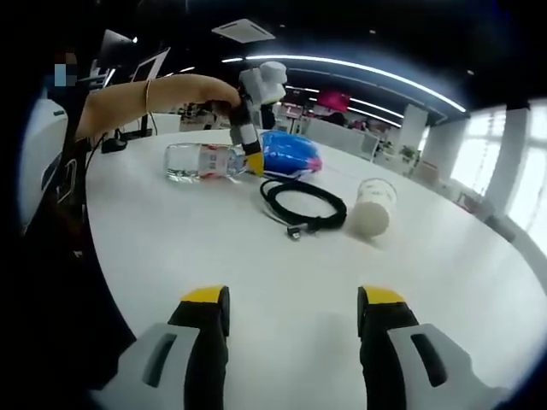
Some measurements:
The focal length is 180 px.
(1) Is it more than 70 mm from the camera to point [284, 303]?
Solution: yes
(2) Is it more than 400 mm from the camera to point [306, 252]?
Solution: no
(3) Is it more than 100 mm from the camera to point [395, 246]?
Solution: yes
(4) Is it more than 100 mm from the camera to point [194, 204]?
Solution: yes
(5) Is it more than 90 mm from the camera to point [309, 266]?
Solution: yes
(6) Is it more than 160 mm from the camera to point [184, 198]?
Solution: yes
